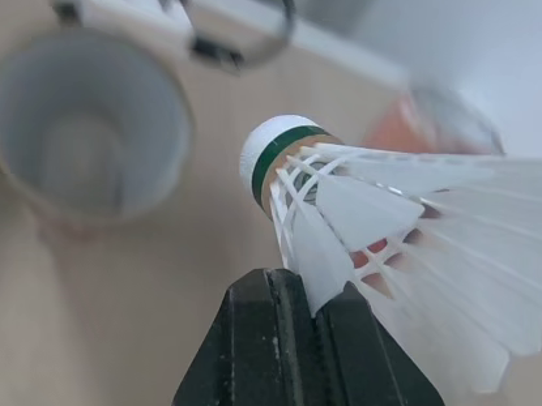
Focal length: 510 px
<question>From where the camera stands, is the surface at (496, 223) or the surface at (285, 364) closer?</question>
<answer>the surface at (285, 364)</answer>
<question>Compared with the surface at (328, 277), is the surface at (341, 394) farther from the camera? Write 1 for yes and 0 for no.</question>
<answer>0</answer>
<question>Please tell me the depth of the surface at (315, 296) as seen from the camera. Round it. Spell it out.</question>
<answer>eight centimetres</answer>
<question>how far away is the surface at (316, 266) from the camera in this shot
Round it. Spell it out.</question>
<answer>nine centimetres</answer>
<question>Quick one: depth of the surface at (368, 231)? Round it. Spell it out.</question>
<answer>ten centimetres</answer>
